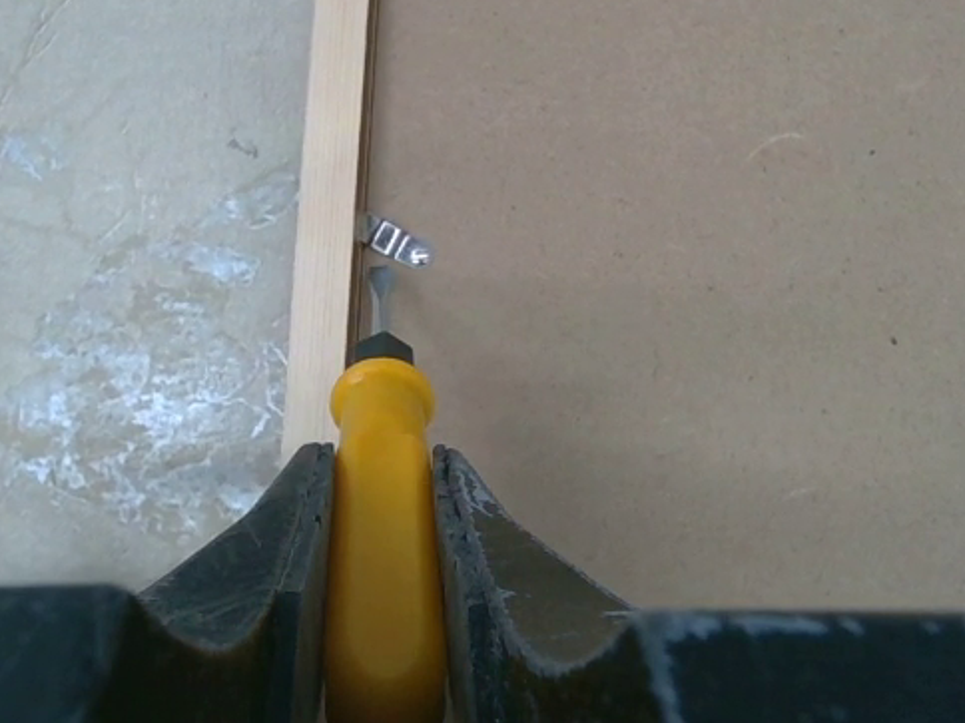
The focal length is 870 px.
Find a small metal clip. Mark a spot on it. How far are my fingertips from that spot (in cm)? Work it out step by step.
Where the fingertips would meet: pixel (388, 474), depth ≈ 14.8 cm
Small metal clip: pixel (379, 234), depth ≈ 22.5 cm
Ahead = object depth - fingertip depth = 22.5 - 14.8 = 7.7 cm
Right of the fingertips ≈ -0.3 cm
Down from the fingertips ≈ -4.9 cm
Distance = √(ahead² + right² + down²) = √(7.7² + (-0.3)² + (-4.9)²) = 9.1 cm
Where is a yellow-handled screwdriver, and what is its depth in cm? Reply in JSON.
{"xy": [385, 646], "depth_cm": 10.1}
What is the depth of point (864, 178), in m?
0.206
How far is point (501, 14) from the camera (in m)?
0.233
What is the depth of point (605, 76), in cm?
22.4
